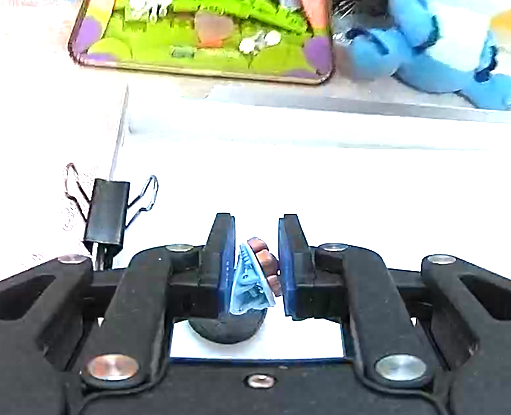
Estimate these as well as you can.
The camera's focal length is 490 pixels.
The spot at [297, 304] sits 4in from the camera.
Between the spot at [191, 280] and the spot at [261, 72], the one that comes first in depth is the spot at [191, 280].
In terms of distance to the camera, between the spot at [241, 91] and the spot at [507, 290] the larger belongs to the spot at [241, 91].
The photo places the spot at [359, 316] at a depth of 3in.
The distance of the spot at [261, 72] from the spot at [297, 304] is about 10in.
